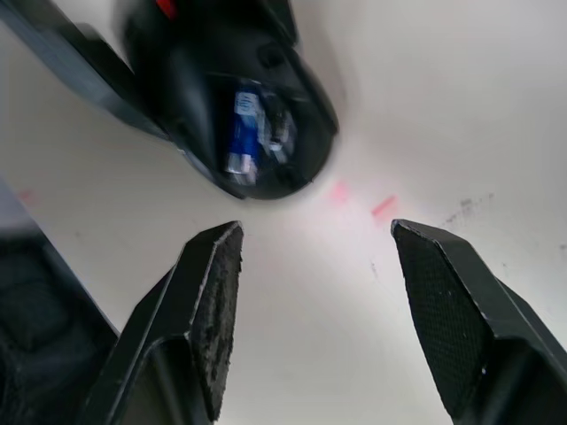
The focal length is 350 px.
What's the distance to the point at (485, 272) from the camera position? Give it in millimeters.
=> I'd say 68 mm.
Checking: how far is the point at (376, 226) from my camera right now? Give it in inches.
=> Estimated at 5.8 in.
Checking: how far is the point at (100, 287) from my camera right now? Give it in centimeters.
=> I'd estimate 17.4 cm.
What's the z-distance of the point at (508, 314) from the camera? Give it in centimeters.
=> Estimated at 6.0 cm.
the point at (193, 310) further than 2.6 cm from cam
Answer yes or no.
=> yes
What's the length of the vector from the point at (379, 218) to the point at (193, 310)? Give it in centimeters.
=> Just about 10.2 cm.
